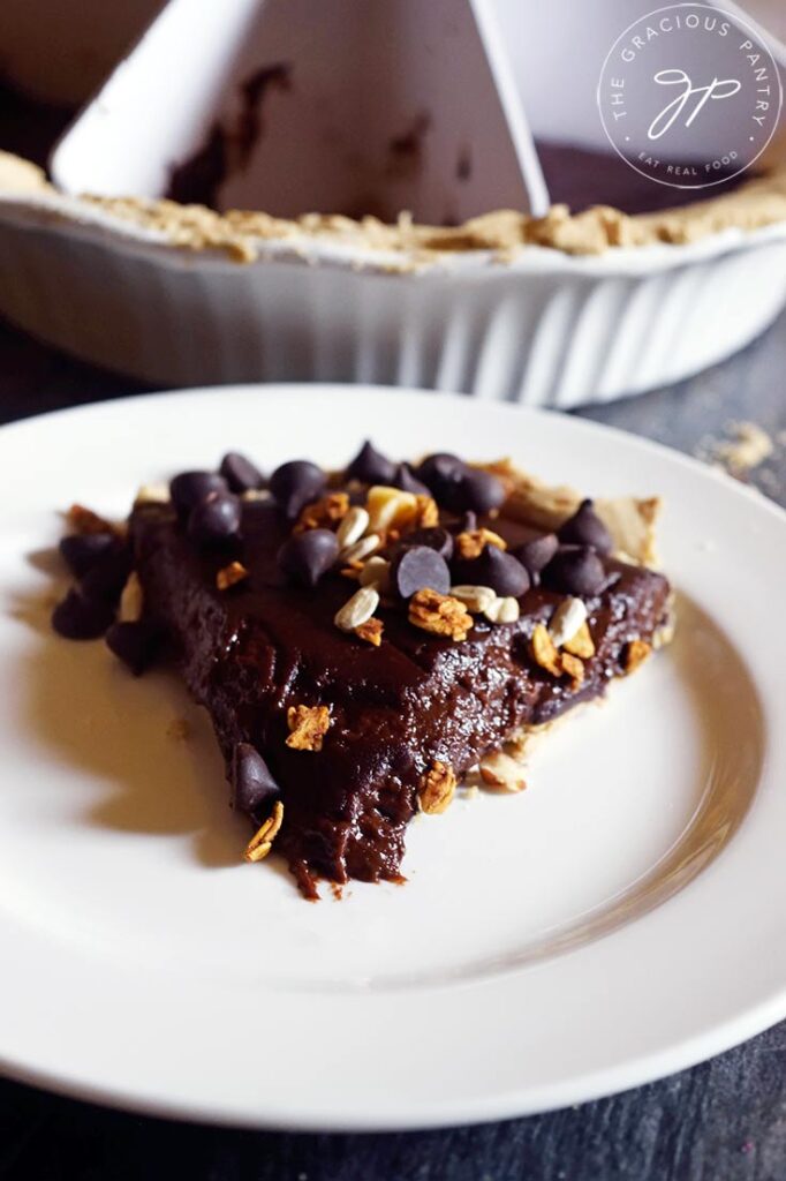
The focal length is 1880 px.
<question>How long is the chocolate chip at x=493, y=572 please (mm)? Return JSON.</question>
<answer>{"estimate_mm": 13}</answer>
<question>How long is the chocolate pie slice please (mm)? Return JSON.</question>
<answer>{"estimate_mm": 100}</answer>
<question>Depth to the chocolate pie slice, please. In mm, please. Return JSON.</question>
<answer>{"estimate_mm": 296}</answer>
